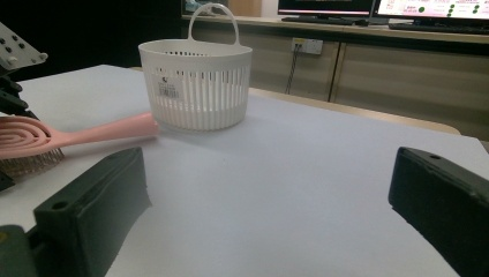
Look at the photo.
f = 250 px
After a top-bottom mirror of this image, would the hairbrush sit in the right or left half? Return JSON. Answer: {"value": "left"}
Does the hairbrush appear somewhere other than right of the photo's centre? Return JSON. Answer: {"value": "yes"}
